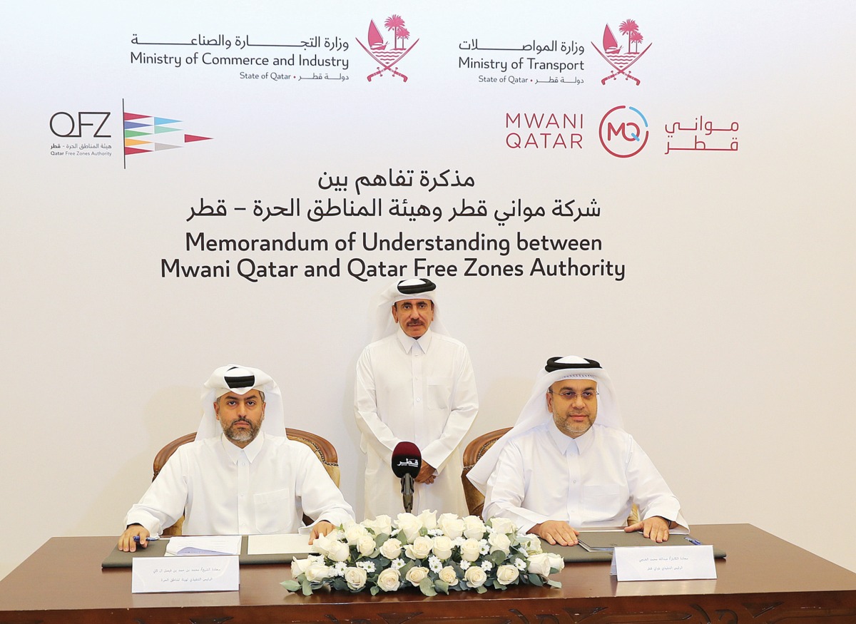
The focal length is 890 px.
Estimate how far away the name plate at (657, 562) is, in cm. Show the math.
Edge pixels: (611, 564), (714, 561)
Actual size parallel to the image plane ≈ 29.6 cm
Size in the image = √((714 - 611)² + (564 - 561)²) = 103 px
Distance = focal length × actual size / size in the image = 890 × 29.6 / 103 = 255.8 cm
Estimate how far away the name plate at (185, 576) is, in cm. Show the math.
Edge pixels: (131, 575), (239, 573)
Actual size parallel to the image plane ≈ 29.8 cm
Size in the image = √((239 - 131)² + (575 - 573)²) = 108 px
Distance = focal length × actual size / size in the image = 890 × 29.8 / 108 = 245.6 cm
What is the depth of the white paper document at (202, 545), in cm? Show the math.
Edge pixels: (166, 546), (241, 546)
Actual size parallel to the image plane ≈ 23.2 cm
Size in the image = 241 - 166 = 75 px
Distance = focal length × actual size / size in the image = 890 × 23.2 / 75 = 275.3 cm
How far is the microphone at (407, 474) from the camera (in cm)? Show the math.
Edge pixels: (417, 446), (404, 511)
Actual size parallel to the image plane ≈ 21.1 cm
Size in the image = √((417 - 404)² + (511 - 446)²) = 66 px
Distance = focal length × actual size / size in the image = 890 × 21.1 / 66 = 284.5 cm
